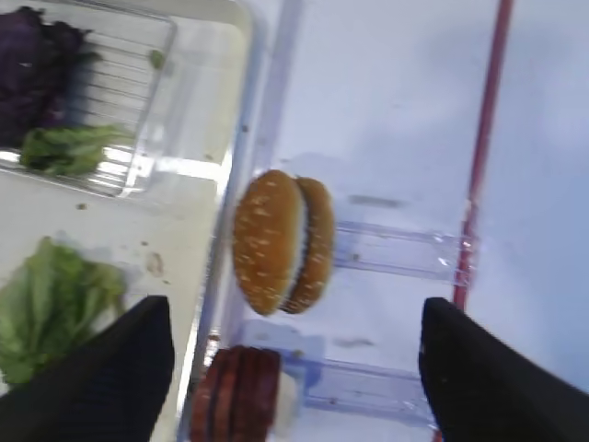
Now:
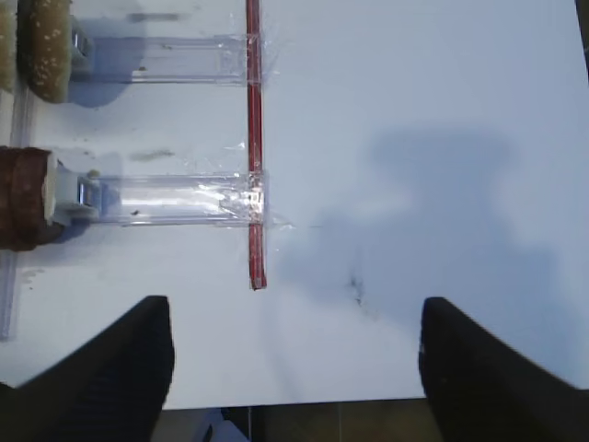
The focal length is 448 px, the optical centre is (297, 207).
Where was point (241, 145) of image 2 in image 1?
hidden
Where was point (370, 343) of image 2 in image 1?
out of view
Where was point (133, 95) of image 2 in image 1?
[344, 280]
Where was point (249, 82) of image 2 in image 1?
[456, 283]
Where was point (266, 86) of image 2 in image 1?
[475, 291]
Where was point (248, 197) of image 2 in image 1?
hidden
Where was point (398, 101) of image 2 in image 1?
out of view
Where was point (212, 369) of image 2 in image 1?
out of view
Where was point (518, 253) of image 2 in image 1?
out of view
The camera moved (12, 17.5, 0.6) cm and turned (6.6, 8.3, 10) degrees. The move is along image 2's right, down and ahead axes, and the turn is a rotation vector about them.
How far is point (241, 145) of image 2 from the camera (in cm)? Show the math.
Same point in image 1: hidden, so can't triangulate
Depth by eye ≈ 33.3 cm
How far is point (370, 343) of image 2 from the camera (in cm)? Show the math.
Same point in image 1: out of view, so can't triangulate
Depth by eye ≈ 31.1 cm
